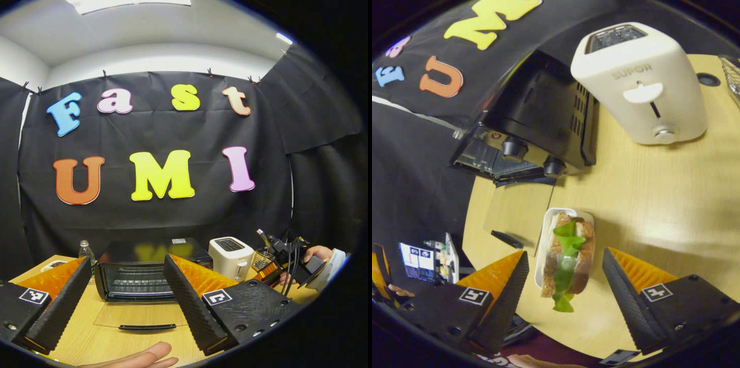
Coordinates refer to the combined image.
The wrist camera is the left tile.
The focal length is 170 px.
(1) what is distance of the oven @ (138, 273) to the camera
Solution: 19.5 in.
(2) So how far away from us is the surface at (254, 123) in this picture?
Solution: 36.4 in.
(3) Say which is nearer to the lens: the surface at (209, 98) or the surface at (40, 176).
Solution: The surface at (40, 176).
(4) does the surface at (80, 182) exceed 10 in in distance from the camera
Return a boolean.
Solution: True
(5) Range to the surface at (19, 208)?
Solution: 21.4 in.
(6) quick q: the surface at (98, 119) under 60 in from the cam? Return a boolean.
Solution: True
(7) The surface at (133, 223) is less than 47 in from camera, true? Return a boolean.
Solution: True
